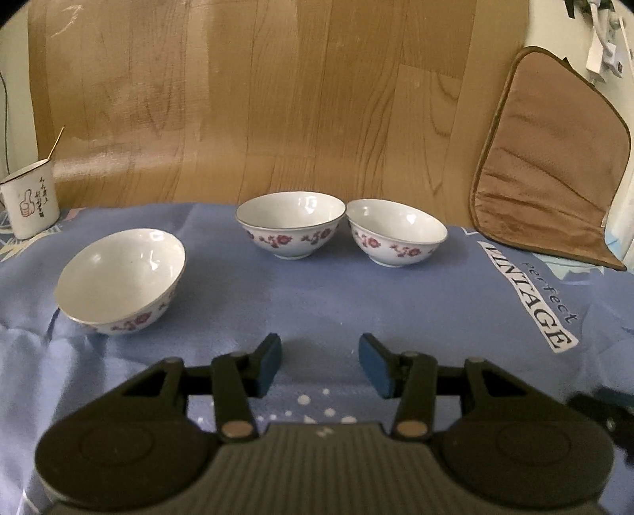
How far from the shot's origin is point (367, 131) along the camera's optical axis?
0.33 m

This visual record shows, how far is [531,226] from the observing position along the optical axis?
351 mm

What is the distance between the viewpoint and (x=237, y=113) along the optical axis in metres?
0.31

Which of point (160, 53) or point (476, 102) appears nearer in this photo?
point (160, 53)

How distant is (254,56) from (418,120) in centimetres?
21.4

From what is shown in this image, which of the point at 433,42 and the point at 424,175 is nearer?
the point at 433,42

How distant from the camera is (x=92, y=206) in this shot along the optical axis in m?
0.30

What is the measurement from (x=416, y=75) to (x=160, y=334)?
1.205ft

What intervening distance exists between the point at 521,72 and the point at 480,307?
0.33 m

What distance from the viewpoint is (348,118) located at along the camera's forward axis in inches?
12.57

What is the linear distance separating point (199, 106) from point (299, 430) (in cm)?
36.6

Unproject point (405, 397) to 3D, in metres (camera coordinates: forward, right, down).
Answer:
(0.071, 0.021, 0.034)

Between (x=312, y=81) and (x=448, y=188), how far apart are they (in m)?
0.23

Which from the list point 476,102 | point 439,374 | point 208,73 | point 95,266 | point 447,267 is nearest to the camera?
point 439,374

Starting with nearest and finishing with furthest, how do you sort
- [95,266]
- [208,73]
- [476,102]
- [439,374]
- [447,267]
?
[439,374], [95,266], [447,267], [208,73], [476,102]

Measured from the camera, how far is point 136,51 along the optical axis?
0.23 metres

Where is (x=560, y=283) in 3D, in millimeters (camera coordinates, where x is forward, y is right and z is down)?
(241, 253, 15)

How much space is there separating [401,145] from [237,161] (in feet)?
0.68

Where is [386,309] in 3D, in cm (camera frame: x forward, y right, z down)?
(19.4, 4.1, 2.7)

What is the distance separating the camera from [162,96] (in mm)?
280

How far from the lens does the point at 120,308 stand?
15.2 cm

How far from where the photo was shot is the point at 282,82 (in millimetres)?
289

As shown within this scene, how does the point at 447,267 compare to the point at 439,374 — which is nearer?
the point at 439,374
